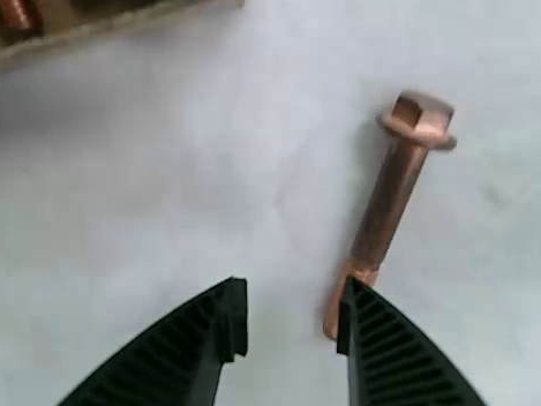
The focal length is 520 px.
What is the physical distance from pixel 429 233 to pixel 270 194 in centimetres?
5.1

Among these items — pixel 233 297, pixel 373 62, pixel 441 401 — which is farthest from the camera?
pixel 373 62

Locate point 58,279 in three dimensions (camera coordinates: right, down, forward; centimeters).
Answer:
(-6.9, 2.5, 16.8)

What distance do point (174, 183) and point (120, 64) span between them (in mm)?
37

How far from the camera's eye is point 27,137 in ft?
0.50

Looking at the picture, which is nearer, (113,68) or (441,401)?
(441,401)

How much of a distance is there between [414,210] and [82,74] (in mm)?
105

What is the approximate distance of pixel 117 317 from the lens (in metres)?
0.17

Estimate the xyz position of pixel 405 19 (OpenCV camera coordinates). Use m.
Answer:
(0.037, -0.050, 0.143)

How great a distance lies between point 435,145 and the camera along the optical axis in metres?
0.14

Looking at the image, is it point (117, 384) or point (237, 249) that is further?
point (237, 249)

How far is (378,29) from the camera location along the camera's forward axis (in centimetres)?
14.4

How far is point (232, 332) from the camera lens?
0.12m

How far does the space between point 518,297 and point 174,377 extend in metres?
0.12

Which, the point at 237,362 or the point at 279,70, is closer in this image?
the point at 279,70

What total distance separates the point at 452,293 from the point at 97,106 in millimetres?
124

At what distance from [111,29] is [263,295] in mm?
91

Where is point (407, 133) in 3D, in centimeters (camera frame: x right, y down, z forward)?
(3.7, -1.9, 14.0)

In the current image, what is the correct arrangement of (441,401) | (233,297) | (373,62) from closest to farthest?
(441,401) < (233,297) < (373,62)

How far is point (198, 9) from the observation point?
5.55 inches

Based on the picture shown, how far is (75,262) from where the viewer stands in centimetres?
16.6

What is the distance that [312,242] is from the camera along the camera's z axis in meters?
0.16

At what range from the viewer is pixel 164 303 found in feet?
0.56
